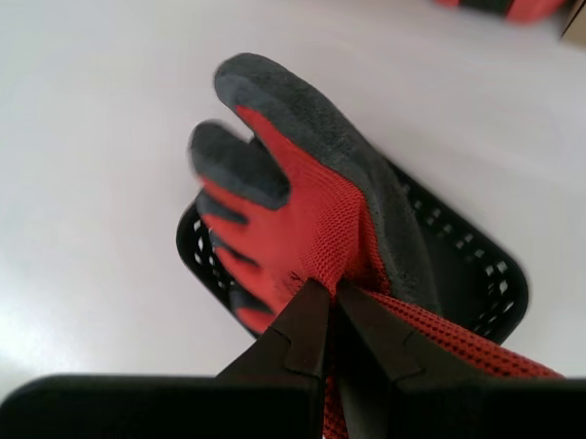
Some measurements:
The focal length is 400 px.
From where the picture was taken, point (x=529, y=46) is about 0.293 m away.
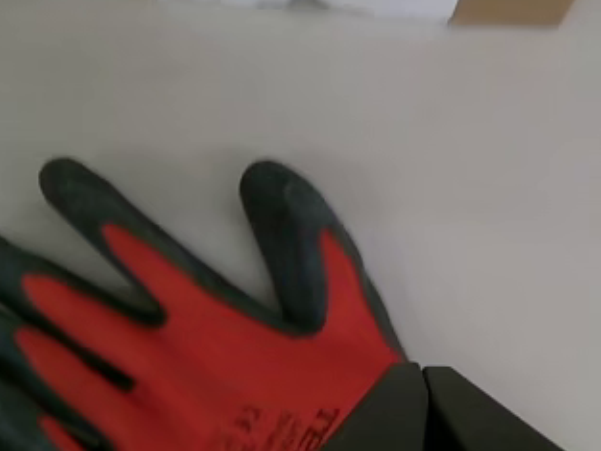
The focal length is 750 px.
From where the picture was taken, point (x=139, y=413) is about 0.246 m away.
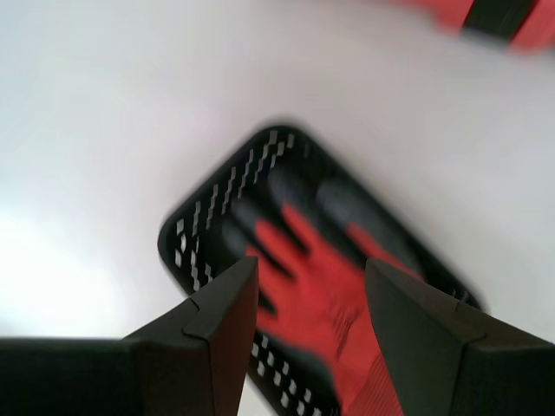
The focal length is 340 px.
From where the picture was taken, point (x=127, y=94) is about 0.345 m away.
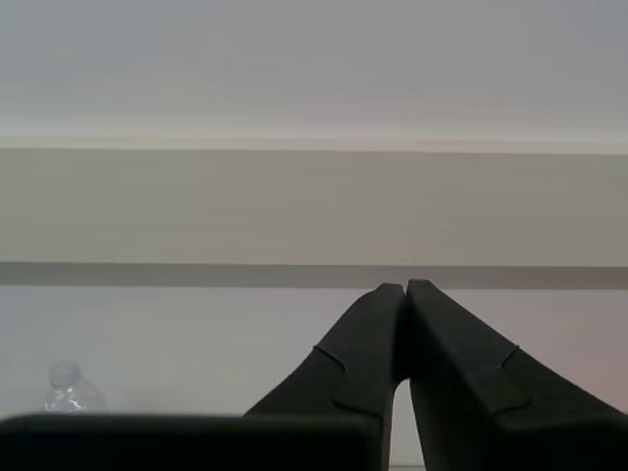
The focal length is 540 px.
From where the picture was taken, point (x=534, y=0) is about 0.401 m away.
